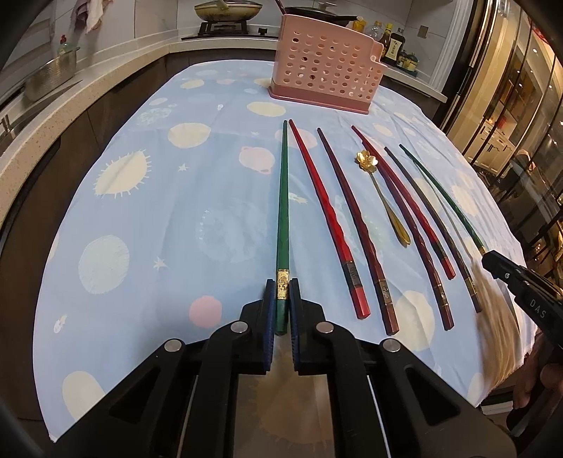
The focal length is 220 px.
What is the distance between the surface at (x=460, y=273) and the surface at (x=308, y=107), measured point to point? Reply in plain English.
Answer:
The vector from the surface at (x=460, y=273) to the surface at (x=308, y=107) has a length of 0.301 m.
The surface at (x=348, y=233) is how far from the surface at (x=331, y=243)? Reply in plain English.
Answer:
The surface at (x=331, y=243) and the surface at (x=348, y=233) are 0.019 m apart.
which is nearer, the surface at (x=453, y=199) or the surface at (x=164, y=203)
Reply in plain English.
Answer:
Between the surface at (x=453, y=199) and the surface at (x=164, y=203), the one that comes first in depth is the surface at (x=164, y=203).
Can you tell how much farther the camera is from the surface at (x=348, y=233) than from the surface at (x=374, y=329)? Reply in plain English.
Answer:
With the surface at (x=374, y=329) set to zero depth, the surface at (x=348, y=233) sits at 0.043 m.
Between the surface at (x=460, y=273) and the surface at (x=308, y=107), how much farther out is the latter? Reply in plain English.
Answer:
The difference in camera distance, the surface at (x=308, y=107) minus the surface at (x=460, y=273), is 0.138 m.
